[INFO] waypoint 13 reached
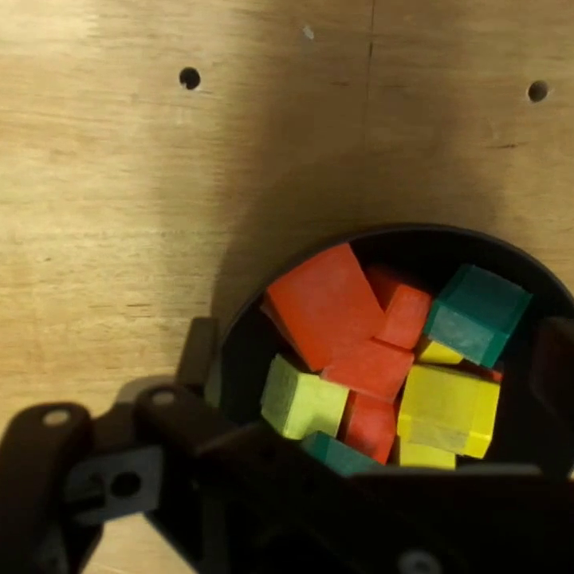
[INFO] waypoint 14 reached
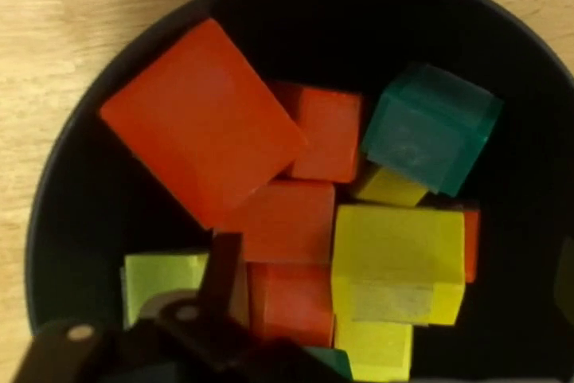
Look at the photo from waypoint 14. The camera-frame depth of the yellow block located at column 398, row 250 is 0.19 metres.
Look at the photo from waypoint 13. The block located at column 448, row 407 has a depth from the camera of 0.27 metres.
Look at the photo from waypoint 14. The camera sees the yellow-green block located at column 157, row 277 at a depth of 0.19 metres.
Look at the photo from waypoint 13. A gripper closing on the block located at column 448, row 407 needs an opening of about 0.04 metres.
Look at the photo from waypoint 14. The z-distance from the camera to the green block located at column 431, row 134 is 0.18 metres.
